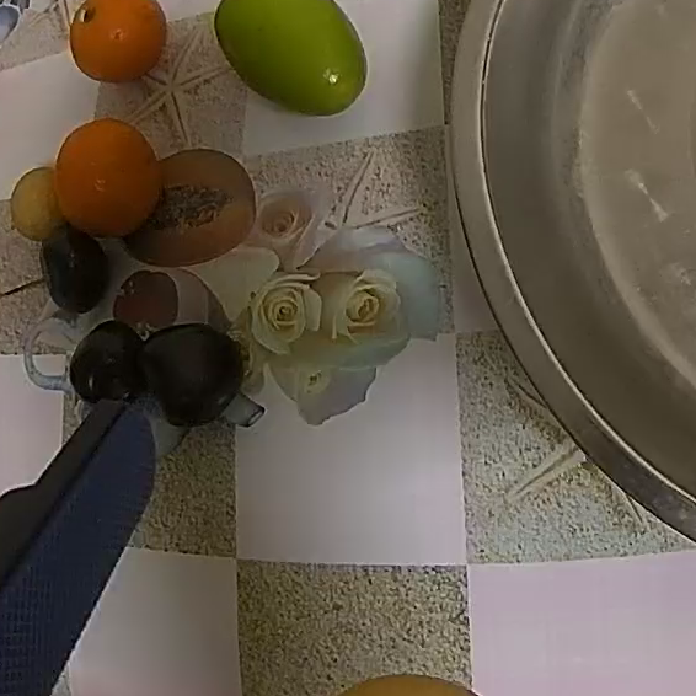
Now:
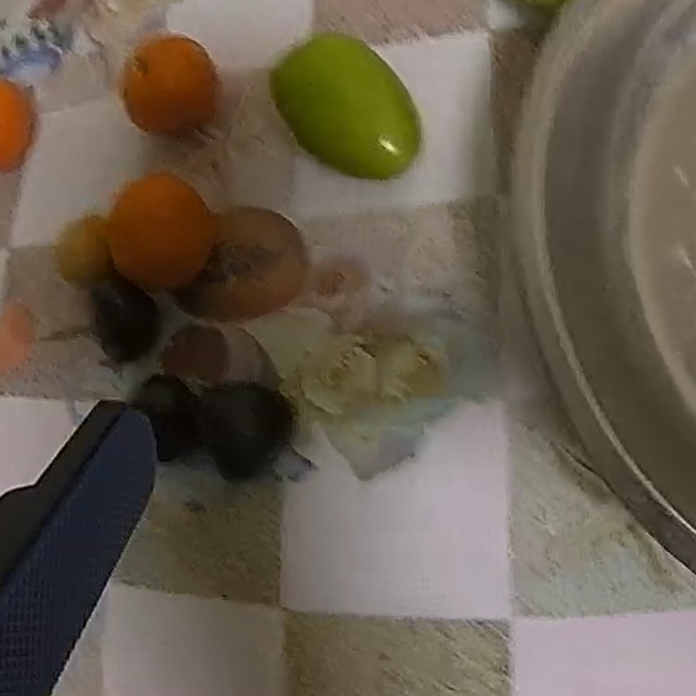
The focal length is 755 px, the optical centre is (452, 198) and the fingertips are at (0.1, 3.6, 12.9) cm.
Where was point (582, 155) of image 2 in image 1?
[525, 79]
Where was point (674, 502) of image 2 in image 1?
[632, 441]
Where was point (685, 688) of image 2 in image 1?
[651, 637]
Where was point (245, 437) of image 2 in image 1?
[194, 383]
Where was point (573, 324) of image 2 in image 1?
[516, 250]
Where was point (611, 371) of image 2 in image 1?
[560, 302]
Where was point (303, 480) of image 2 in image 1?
[254, 425]
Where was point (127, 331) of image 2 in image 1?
[80, 282]
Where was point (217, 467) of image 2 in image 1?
[165, 414]
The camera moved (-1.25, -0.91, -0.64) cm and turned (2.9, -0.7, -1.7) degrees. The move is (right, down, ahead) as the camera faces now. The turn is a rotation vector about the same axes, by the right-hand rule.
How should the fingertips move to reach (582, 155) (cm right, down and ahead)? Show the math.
Same point in image 1: (525, 79)
Lens distortion: small
Without the rotation = (525, 79) rotated by (-2.9, 0.7, 1.7) degrees = (537, 120)
Parallax in x = 537 - 582 = -45 px
Pixels from centre = 537 - 452 = 85 px
Depth = (focal length × move right - pixels from centre × move ahead) / parallax = (755 × (-1.25) - 85 × (-0.64)) / (-45) = (-943.75 - (-54.4)) / (-45) = -889.35 / (-45) = 19.8 cm
Right of the camera = (x - centre x) × depth / focal length = (582 - 452) × 19.8 / 755 = 3.4 cm
Down from the camera = (y - centre y) × depth / focal length = (155 - 198) × 19.8 / 755 = -1.1 cm
From the fingertips = (right, down, depth) - fingertips = (3.4, -1.1, 19.8) - (0.1, 3.6, 12.9) = (3.3, -4.7, 6.9) cm
Between the fingers? no
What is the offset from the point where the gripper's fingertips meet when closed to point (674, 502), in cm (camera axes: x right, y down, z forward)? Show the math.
Same point in image 1: (632, 441)
Lens distortion: too large to triangulate
Estimated depth ≈ 15.3 cm
Right of the camera ≈ 4.9 cm
Down from the camera ≈ 6.8 cm
From the fingertips = (right, down, depth) - fingertips = (4.9, 6.8, 15.3) - (0.1, 3.6, 12.9) = (4.8, 3.2, 2.4) cm
Between the fingers? no
